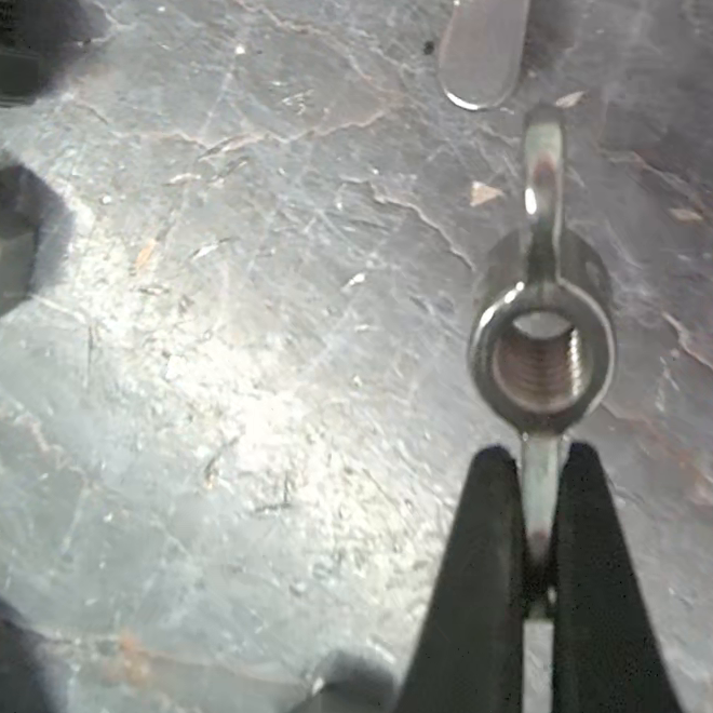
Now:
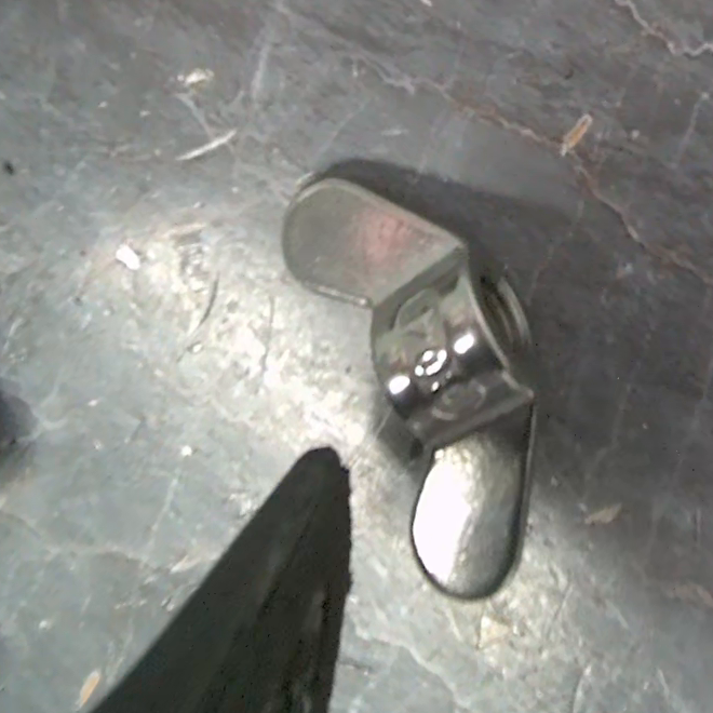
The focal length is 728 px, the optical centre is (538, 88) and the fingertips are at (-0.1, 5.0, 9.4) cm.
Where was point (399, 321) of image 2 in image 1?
out of view
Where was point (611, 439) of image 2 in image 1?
[575, 40]
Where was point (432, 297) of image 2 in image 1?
out of view
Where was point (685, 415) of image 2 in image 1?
[629, 23]
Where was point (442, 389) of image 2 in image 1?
out of view
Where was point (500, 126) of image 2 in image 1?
out of view
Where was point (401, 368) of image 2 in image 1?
out of view
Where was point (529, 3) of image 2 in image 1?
out of view
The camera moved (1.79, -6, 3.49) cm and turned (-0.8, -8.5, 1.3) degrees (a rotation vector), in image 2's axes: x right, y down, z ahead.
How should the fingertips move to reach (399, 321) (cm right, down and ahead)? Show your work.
Same point in image 1: out of view, so can't triangulate
Depth ≈ 10.2 cm
Right of the camera ≈ -2.0 cm
Down from the camera ≈ 3.1 cm
Offset = (right, down, depth) - fingertips = (-2.0, 3.1, 10.2) - (-0.1, 5.0, 9.4) = (-1.9, -1.9, 0.8) cm
Between the fingers? no
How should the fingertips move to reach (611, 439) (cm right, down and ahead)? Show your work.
Same point in image 1: (575, 40)
Lens distortion: small
Without the rotation = (575, 40) rotated by (0.8, 8.5, -1.3) degrees = (684, 27)
Parallax in y = 27 - 439 = -412 px
Pixels from centre = 27 - 88 = -61 px
Depth = (focal length × move down - pixels from centre × move ahead) / parallax = (728 × (-6) - (-61) × 3.49) / (-412) = (-4368 - (-212.89)) / (-412) = -4155.11 / (-412) = 10.1 cm
Right of the camera ≈ 1.0 cm
Down from the camera ≈ 4.6 cm
Offset = (right, down, depth) - fingertips = (1.0, 4.6, 10.1) - (-0.1, 5.0, 9.4) = (1.1, -0.4, 0.7) cm
Between the fingers? maybe
